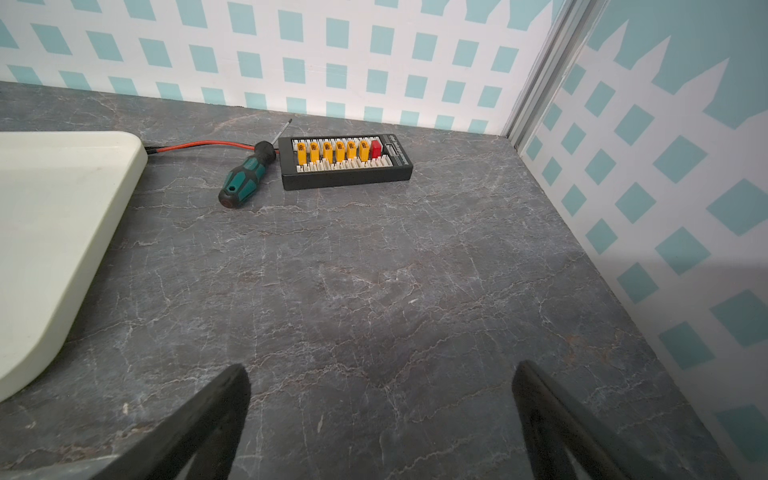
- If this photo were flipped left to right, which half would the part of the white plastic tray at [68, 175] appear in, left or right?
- right
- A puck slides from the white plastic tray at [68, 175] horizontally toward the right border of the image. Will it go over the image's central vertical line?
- yes
